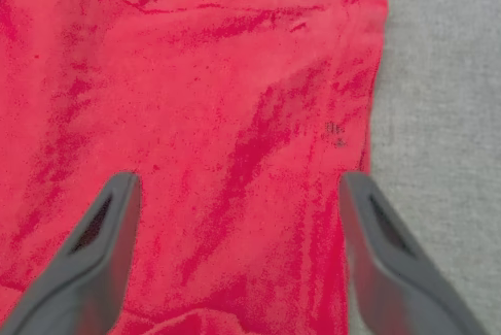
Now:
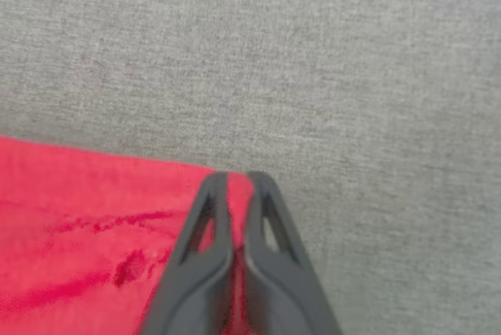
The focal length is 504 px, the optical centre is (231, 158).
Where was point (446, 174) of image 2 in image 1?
[486, 80]
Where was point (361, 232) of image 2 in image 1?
[420, 117]
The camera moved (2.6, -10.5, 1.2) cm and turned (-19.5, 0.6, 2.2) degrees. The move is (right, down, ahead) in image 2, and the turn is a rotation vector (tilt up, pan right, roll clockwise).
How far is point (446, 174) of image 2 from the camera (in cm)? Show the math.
Match in image 1: (486, 80)
Lens distortion: small
Without the rotation = (486, 80) rotated by (19.5, -0.6, -2.2) degrees = (504, -124)
Disparity in y = -124 - 174 = -298 px
Pixels from centre = -124 - 158 = -282 px
Depth = (focal length * move down - pixels from centre * move ahead) / disparity = (504 * (-10.5) - (-282) * 1.2) / (-298) = (-5292 - (-338.4)) / (-298) = -4953.6 / (-298) = 16.6 cm
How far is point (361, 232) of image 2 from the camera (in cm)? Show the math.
Match in image 1: (420, 117)
Lens distortion: small
Without the rotation = (420, 117) rotated by (19.5, -0.6, -2.2) degrees = (426, -76)
Disparity in y = -76 - 232 = -308 px
Pixels from centre = -76 - 158 = -234 px
Depth = (focal length * move down - pixels from centre * move ahead) / disparity = (504 * (-10.5) - (-234) * 1.2) / (-308) = (-5292 - (-280.8)) / (-308) = -5011.2 / (-308) = 16.3 cm
